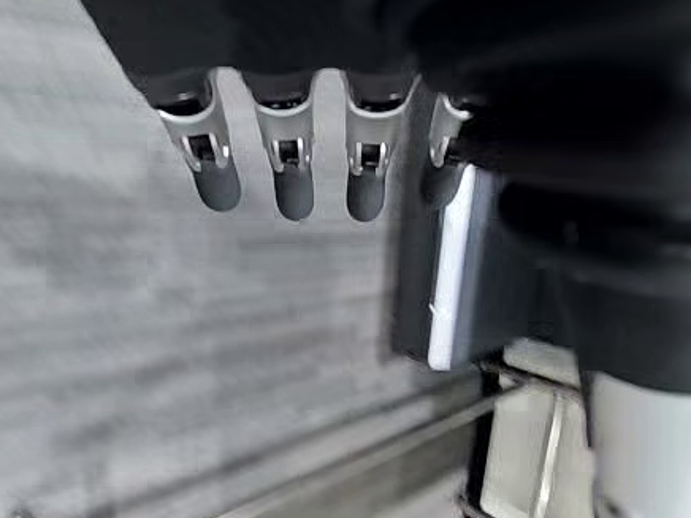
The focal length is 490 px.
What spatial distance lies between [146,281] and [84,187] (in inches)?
5.02

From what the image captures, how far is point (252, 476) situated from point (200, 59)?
81.4 centimetres

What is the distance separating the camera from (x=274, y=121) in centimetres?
14.8

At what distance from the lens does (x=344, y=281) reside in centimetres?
85.8

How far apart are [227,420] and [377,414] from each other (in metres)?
0.341

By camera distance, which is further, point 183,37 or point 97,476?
point 97,476

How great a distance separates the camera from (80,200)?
583 millimetres

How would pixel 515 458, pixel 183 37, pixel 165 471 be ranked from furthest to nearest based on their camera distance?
pixel 515 458, pixel 165 471, pixel 183 37

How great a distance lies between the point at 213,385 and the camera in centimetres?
72.0

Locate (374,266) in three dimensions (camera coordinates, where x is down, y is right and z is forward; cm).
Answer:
(1.5, 5.2, 89.8)

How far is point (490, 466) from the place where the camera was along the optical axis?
119.0 centimetres

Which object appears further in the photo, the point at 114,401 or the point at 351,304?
the point at 351,304

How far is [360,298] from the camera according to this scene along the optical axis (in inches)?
34.92

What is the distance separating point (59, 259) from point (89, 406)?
187 mm

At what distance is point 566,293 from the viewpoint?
6.0 cm

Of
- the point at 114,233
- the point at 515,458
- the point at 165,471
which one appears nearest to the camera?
the point at 114,233

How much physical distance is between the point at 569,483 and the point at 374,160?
1134 millimetres

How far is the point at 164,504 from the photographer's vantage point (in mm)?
694

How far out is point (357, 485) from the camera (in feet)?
3.130

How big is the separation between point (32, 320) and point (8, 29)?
0.296 metres

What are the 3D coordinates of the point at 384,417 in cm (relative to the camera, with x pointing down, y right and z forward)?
(32.5, 7.8, 98.3)

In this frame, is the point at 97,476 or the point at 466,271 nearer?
the point at 97,476

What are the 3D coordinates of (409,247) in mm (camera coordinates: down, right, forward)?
(-19, 112, 876)
